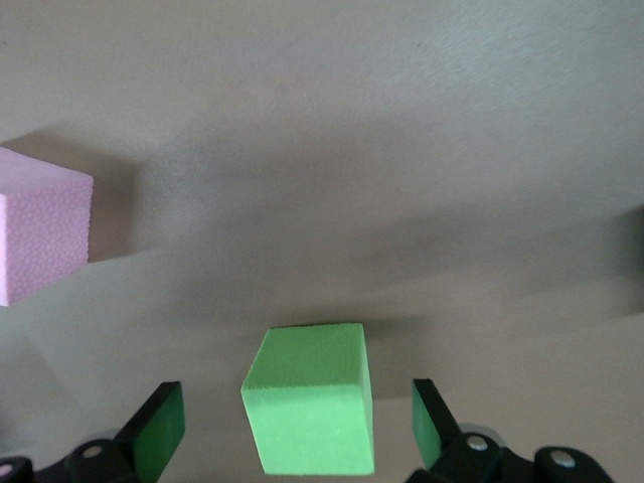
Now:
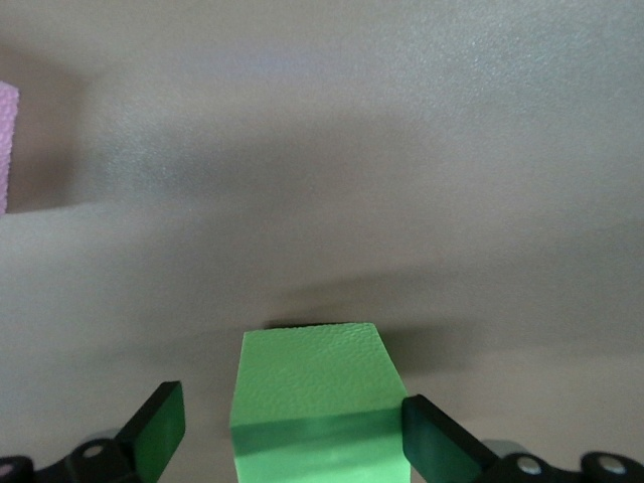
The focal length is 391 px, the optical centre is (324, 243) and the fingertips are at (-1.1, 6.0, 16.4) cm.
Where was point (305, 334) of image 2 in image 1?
[309, 331]
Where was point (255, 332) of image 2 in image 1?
[274, 330]
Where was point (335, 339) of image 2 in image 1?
[329, 335]
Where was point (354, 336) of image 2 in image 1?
[344, 333]
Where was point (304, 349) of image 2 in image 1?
[304, 342]
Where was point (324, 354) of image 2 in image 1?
[317, 346]
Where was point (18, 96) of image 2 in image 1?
[93, 181]
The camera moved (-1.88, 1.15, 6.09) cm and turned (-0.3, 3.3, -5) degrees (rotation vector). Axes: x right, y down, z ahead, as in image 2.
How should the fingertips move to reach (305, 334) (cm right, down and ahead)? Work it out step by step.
Match in image 1: (309, 331)
Lens distortion: small
Corrected for the turn = (309, 331) rotated by (0.3, -3.3, 5) degrees = (279, 327)
Shift in x = 279 − 305 = -26 px
Pixels from centre = 279 − 324 = -45 px
Depth = (focal length × move right − pixels from centre × move ahead) ÷ shift = (391 × (-1.88) − (-45) × 6.09) ÷ (-26) = (-735.08 − (-274.05)) ÷ (-26) = -461.03 ÷ (-26) = 17.7 cm
Right of the camera = (x − centre x) × depth ÷ focal length = (305 − 324) × 17.7 ÷ 391 = -0.9 cm
Down from the camera = (y − centre y) × depth ÷ focal length = (334 − 243) × 17.7 ÷ 391 = 4.1 cm
Offset = (right, down, depth) − fingertips = (-0.9, 4.1, 17.7) − (-1.1, 6.0, 16.4) = (0.2, -1.9, 1.3) cm
Between the fingers? no
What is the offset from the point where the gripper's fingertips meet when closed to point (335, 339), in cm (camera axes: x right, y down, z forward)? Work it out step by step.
Match in image 1: (329, 335)
Lens distortion: small
Corrected for the turn = (329, 335) rotated by (0.3, -3.3, 5) degrees = (299, 332)
Shift in x = 299 − 335 = -36 px
Pixels from centre = 299 − 324 = -25 px
Depth = (focal length × move right − pixels from centre × move ahead) ÷ shift = (391 × (-1.88) − (-25) × 6.09) ÷ (-36) = (-735.08 − (-152.25)) ÷ (-36) = -582.83 ÷ (-36) = 16.2 cm
Right of the camera = (x − centre x) × depth ÷ focal length = (335 − 324) × 16.2 ÷ 391 = 0.5 cm
Down from the camera = (y − centre y) × depth ÷ focal length = (339 − 243) × 16.2 ÷ 391 = 4.0 cm
Offset = (right, down, depth) − fingertips = (0.5, 4.0, 16.2) − (-1.1, 6.0, 16.4) = (1.6, -2.0, -0.2) cm
Between the fingers? no
